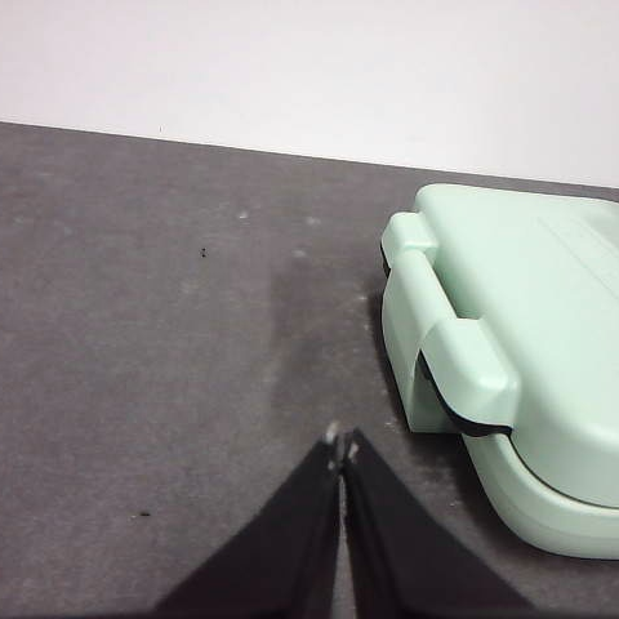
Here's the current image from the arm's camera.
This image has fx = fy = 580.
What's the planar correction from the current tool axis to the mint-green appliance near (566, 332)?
9.6 centimeters to the right; 2.7 centimeters down.
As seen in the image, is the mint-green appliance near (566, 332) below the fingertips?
No.
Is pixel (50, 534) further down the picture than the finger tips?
Yes.
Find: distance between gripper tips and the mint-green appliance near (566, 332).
16.3 centimeters.
